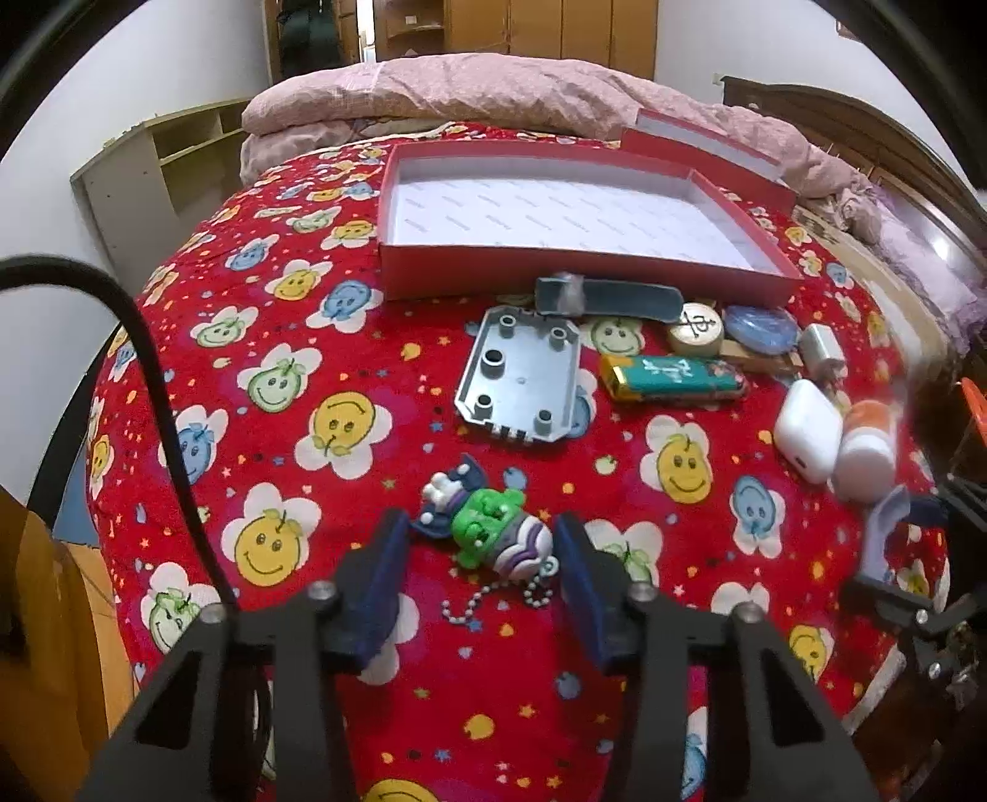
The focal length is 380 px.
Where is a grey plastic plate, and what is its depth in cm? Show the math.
Location: (522, 383)
Endpoints: (467, 363), (577, 387)
Size in the image = √((577 − 467)² + (387 − 363)²) = 113 px
Physical size ≈ 4.7 cm
Distance from the camera = focal length × physical size / size in the image = 380 × 4.7 / 113 = 15.8 cm
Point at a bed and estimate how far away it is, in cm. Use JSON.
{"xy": [346, 346], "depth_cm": 16.9}
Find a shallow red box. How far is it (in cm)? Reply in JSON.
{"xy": [554, 265], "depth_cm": 16.6}
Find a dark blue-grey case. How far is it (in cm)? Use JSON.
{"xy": [608, 300], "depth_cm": 17.4}
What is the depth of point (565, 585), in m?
0.102
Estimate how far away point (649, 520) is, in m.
0.127
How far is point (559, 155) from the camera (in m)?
0.263
